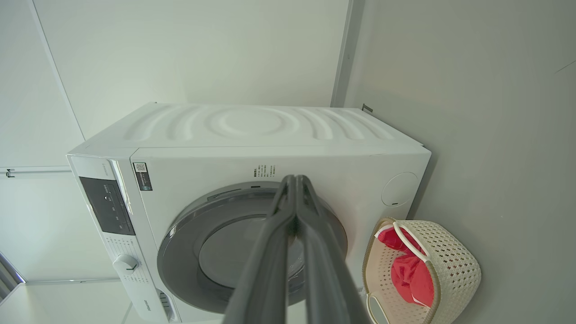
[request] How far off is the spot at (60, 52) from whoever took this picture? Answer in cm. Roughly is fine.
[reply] 63cm
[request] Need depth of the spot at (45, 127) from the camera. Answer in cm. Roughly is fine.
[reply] 68cm
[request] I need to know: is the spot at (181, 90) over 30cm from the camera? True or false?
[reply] true
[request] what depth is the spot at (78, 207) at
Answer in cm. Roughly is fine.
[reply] 81cm
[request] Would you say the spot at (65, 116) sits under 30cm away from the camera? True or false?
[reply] false
